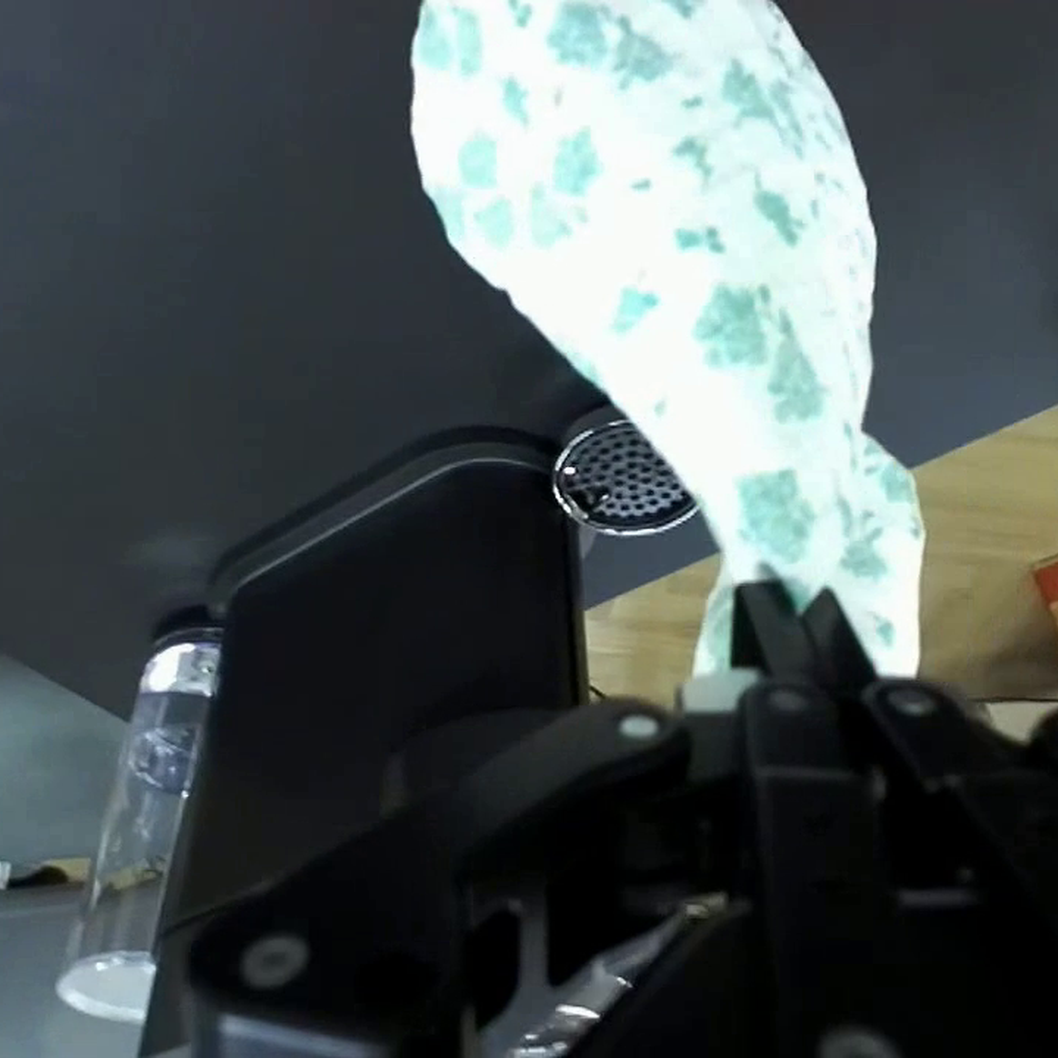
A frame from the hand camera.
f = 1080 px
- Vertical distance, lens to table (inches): 18.3
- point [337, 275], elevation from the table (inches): 0.0
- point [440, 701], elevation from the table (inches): 6.1
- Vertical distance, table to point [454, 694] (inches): 6.1
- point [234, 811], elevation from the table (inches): 6.8
